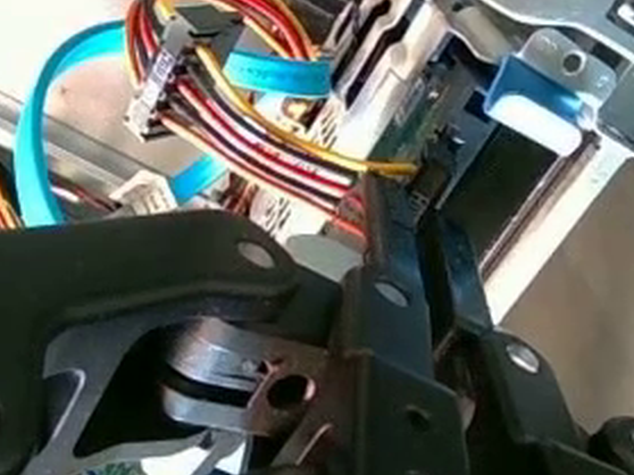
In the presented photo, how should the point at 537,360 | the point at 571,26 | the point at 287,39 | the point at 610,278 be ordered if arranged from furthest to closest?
1. the point at 610,278
2. the point at 287,39
3. the point at 571,26
4. the point at 537,360

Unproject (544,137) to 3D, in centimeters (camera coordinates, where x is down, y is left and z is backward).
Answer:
(-1.7, -3.8, -15.2)

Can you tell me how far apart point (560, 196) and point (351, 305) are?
0.066m

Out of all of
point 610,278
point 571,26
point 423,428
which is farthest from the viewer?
point 610,278

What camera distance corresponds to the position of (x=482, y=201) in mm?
167

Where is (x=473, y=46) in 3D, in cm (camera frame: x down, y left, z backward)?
(-3.3, -2.7, -15.8)

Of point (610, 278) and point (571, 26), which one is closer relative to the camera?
point (571, 26)

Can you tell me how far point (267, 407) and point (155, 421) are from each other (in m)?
0.014

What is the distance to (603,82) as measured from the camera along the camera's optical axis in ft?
0.497

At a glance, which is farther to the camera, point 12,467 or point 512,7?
point 512,7

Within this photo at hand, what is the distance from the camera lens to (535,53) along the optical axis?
0.149 metres

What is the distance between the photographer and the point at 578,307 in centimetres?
26.5

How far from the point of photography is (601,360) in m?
0.242

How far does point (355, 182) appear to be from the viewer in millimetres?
165

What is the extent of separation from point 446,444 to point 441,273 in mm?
54

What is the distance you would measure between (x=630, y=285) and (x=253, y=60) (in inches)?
4.82

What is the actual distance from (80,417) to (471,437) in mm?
48

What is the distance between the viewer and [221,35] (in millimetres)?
166

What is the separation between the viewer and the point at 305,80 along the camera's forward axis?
199mm

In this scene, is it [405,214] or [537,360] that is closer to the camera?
[537,360]

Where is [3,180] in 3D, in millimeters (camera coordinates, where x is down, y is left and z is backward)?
(-17, 95, -278)

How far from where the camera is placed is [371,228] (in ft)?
0.471

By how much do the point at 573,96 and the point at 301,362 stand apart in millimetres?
73
